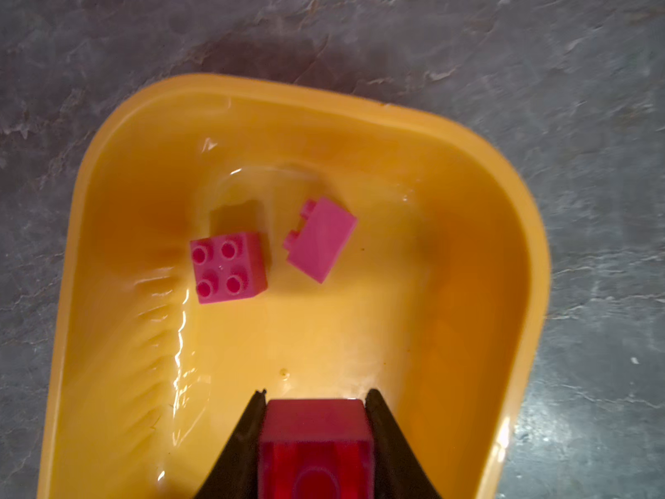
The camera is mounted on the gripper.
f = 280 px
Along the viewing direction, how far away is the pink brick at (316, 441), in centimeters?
Approximately 7.0 cm.

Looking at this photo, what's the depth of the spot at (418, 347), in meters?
Approximately 0.150 m.

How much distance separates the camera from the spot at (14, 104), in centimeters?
Approximately 16.7 cm.

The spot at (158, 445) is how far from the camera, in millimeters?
Approximately 165 mm.

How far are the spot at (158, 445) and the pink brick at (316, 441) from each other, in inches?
Approximately 6.1 in.

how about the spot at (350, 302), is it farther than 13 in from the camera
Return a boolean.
False

